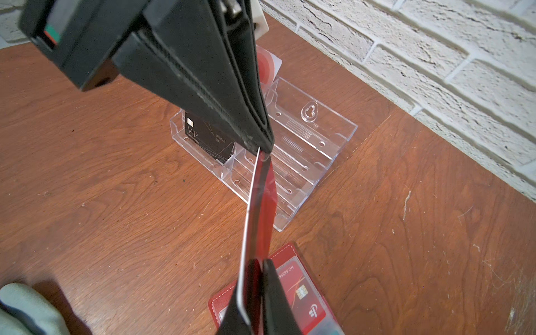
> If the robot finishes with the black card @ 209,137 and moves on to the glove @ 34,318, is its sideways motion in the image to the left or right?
left
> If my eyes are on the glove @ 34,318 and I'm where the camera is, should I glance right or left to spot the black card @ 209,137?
right
